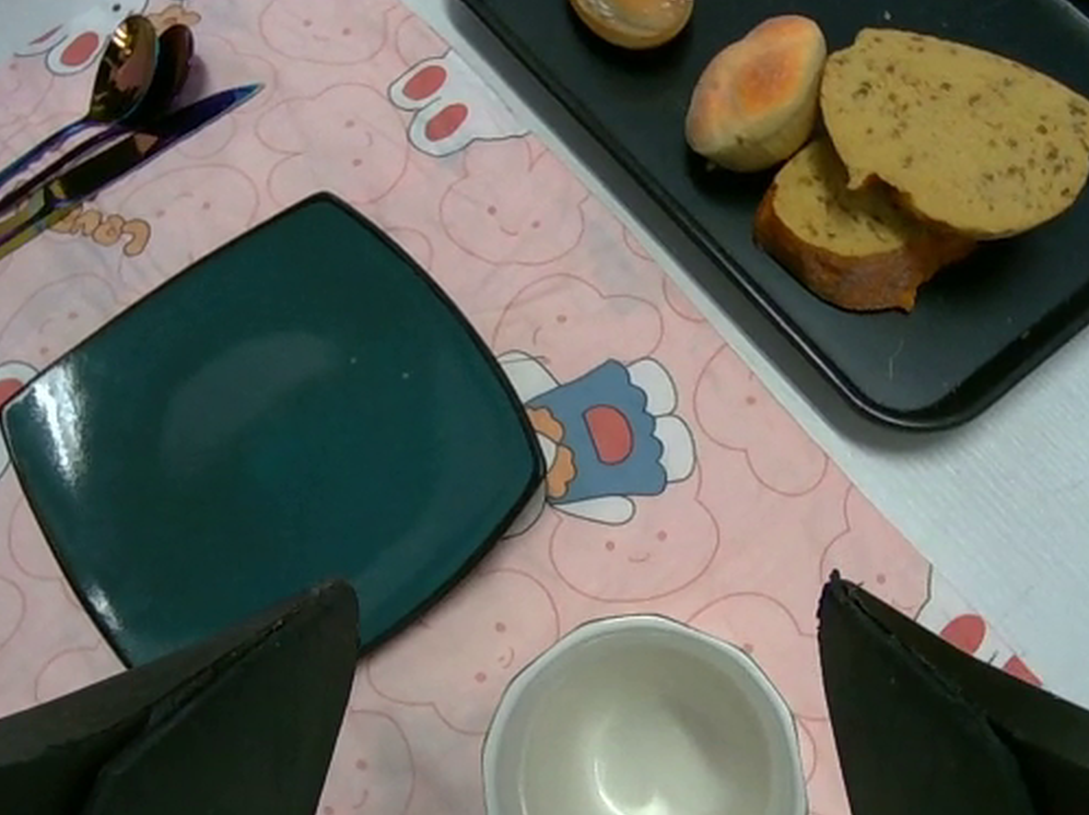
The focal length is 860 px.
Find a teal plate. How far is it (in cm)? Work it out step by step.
Pixel: (296, 420)
Opposite edges: (79, 592), (472, 330)
Size in the image = sqrt((472 - 79)**2 + (592 - 330)**2) = 472 px
Real size ~ 18.7 cm
Depth = focal length * real size / size in the image = 860 * 18.7 / 472 = 34.1 cm
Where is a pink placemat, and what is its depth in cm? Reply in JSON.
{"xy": [727, 523], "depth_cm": 34.4}
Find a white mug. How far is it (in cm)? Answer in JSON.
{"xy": [639, 752], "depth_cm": 31.3}
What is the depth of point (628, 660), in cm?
25.3
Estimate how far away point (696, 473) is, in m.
0.35
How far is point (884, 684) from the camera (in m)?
0.12
